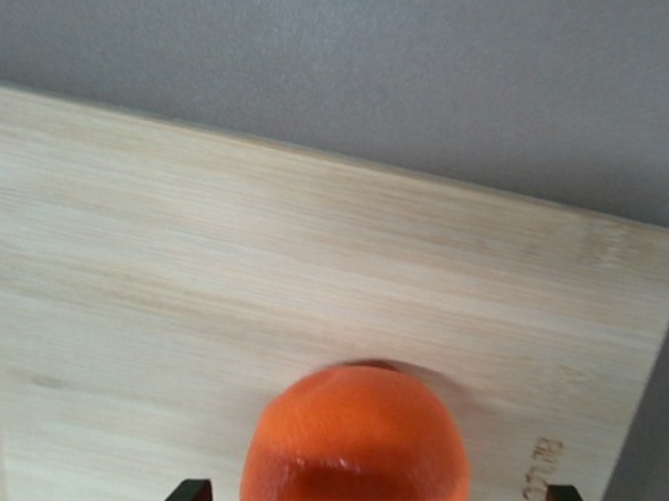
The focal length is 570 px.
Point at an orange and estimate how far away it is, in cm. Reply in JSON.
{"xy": [356, 478], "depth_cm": 16.4}
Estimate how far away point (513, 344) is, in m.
0.203
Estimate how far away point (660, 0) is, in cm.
17.9
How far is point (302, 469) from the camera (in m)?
0.164
